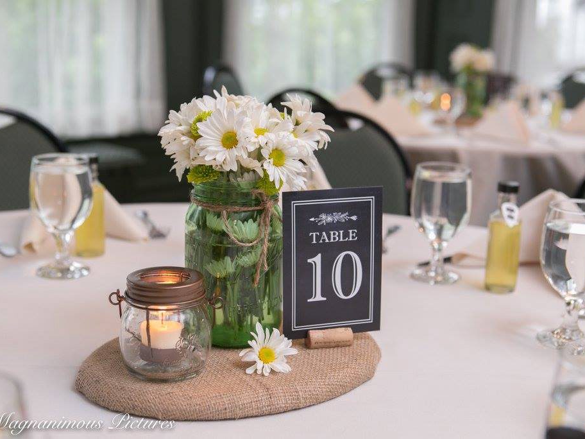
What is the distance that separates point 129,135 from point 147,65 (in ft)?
1.50

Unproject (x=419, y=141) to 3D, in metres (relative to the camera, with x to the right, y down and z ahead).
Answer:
(0.49, -0.30, 2.88)

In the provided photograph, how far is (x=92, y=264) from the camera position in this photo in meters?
1.27

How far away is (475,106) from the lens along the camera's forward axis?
129 inches

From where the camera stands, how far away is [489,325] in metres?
1.05

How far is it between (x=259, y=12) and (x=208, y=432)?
4858 mm

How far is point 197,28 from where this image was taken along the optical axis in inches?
207

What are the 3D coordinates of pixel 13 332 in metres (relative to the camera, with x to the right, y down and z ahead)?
(-0.36, 0.15, 0.97)

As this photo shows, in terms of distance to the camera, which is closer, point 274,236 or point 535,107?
point 274,236

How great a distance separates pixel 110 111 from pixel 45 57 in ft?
1.73

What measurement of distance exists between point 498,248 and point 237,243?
50cm

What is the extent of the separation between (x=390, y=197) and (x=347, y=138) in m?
0.20

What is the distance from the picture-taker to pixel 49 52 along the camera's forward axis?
4240 millimetres

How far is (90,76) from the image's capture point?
14.6 ft

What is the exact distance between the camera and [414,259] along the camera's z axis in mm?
1349

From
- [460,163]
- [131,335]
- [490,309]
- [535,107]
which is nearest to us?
[131,335]

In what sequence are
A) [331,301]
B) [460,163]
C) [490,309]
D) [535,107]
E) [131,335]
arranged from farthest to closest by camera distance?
[535,107], [460,163], [490,309], [331,301], [131,335]

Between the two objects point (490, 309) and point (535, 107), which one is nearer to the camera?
point (490, 309)

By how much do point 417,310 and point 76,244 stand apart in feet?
1.99

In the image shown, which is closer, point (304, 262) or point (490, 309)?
point (304, 262)

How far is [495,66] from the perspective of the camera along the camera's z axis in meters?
5.52

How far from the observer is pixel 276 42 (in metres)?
5.30

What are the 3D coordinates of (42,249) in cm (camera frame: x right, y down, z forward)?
(-44, 5, 133)
